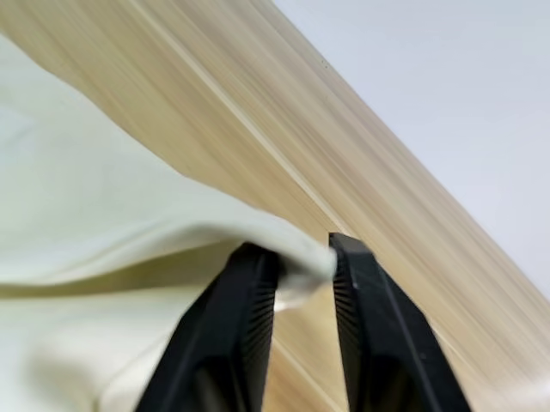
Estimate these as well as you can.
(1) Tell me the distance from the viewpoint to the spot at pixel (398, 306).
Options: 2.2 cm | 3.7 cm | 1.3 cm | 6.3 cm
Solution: 6.3 cm
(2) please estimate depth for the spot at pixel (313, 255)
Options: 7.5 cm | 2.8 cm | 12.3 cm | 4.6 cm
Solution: 7.5 cm
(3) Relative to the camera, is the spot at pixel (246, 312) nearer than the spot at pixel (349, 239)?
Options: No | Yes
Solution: Yes
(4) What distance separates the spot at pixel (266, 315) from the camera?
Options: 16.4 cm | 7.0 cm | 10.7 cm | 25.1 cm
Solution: 7.0 cm
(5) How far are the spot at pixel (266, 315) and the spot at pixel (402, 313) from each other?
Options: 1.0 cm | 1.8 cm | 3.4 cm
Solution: 3.4 cm
